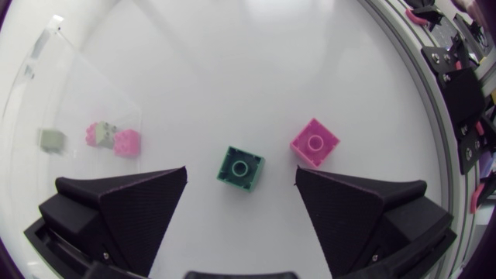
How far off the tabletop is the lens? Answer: 0.163 m
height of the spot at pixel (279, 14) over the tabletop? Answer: 0.000 m
